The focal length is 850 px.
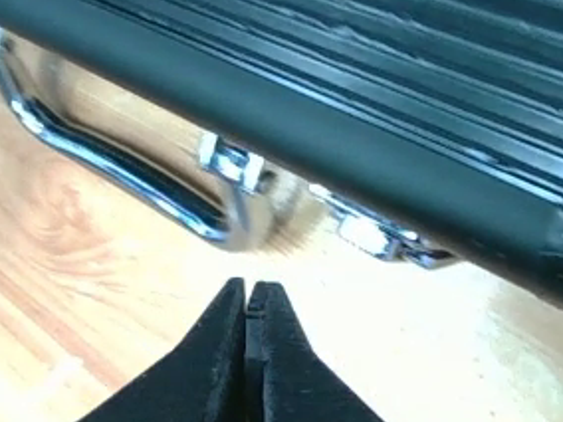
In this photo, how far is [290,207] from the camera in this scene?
0.731 ft

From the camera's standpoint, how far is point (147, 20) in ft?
0.554

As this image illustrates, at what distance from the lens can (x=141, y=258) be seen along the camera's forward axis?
25.3cm

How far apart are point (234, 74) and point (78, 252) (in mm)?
133

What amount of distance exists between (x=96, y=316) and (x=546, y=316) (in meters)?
0.139

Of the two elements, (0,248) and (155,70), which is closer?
(155,70)

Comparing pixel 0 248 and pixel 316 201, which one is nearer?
pixel 316 201

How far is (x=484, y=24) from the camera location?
12.8cm

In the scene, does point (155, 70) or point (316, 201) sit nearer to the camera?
point (155, 70)

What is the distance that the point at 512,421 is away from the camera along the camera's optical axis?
18.6 cm

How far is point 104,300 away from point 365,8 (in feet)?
0.495

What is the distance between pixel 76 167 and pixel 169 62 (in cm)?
11.7

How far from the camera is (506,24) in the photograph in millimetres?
126

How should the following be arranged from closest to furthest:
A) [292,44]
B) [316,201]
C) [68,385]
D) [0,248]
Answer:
[292,44] → [316,201] → [68,385] → [0,248]

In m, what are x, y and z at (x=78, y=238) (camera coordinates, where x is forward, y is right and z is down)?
(0.270, -0.064, 0.009)

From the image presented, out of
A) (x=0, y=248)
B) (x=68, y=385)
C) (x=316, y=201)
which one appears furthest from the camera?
(x=0, y=248)

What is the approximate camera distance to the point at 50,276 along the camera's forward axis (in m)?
0.276

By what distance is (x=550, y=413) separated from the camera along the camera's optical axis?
0.182 meters

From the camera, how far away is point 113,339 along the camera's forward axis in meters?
0.258

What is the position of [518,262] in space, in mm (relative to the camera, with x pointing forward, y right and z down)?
(124, 35, 7)

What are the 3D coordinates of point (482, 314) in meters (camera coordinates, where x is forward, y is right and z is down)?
(0.191, 0.045, 0.023)

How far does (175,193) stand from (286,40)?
9.6 cm
